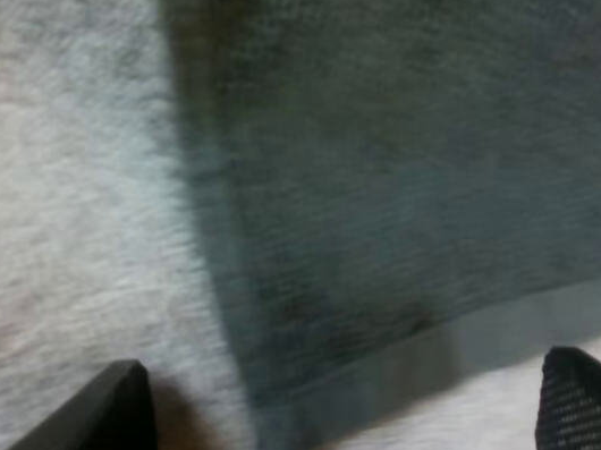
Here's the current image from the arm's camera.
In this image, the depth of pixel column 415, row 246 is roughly 13.4 cm.
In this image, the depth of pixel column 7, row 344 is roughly 10.8 cm.
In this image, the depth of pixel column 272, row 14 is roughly 12.1 cm.
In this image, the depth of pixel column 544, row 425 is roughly 9.9 cm.
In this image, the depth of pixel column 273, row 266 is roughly 12.4 cm.
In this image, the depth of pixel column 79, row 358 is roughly 11.2 cm.
